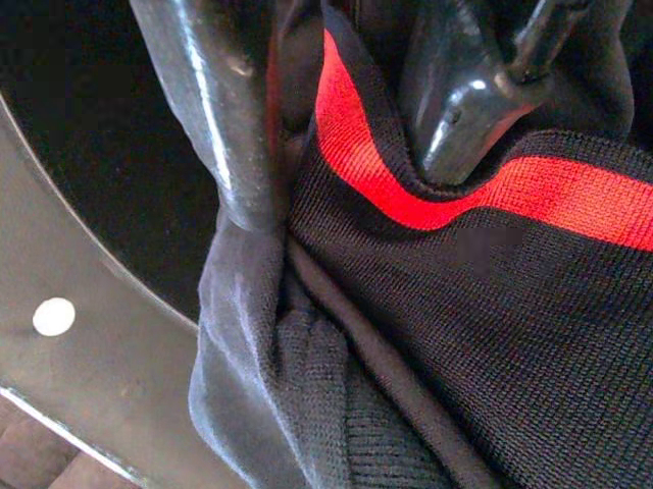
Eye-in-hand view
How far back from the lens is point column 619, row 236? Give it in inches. It's roughly 3.0 inches from the lens.
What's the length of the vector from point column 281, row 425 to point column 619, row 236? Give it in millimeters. Somewhere around 71 millimeters.
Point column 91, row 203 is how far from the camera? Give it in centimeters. Its depth is about 18.8 centimeters.
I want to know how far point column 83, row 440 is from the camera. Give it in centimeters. That's 21.7 centimeters.
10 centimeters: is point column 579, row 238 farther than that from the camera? no
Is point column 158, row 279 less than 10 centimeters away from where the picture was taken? no
